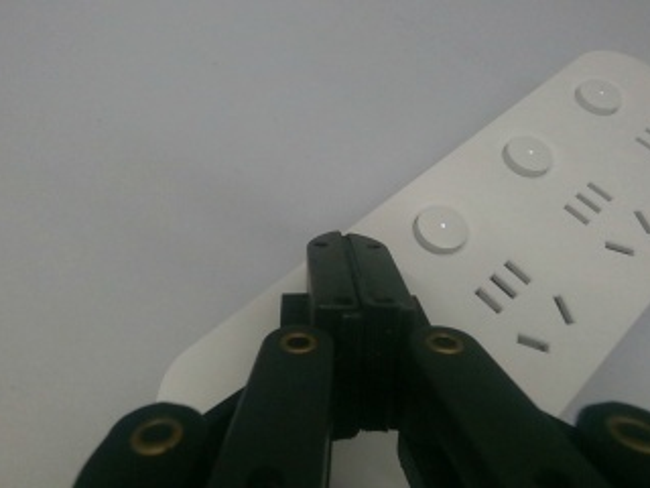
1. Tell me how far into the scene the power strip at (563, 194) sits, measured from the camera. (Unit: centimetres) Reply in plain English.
Looking through the camera, the power strip at (563, 194) is about 14.1 centimetres away.
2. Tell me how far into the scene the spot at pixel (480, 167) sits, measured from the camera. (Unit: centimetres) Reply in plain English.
Looking through the camera, the spot at pixel (480, 167) is about 14.3 centimetres away.
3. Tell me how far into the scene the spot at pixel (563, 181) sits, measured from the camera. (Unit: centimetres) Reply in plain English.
Looking through the camera, the spot at pixel (563, 181) is about 14.3 centimetres away.
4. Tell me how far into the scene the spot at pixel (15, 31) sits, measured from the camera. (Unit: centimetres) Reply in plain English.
Looking through the camera, the spot at pixel (15, 31) is about 20.0 centimetres away.
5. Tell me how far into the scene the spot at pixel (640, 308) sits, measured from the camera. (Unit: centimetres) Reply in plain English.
Looking through the camera, the spot at pixel (640, 308) is about 12.3 centimetres away.
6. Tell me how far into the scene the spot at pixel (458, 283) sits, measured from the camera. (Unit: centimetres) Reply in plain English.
Looking through the camera, the spot at pixel (458, 283) is about 12.2 centimetres away.
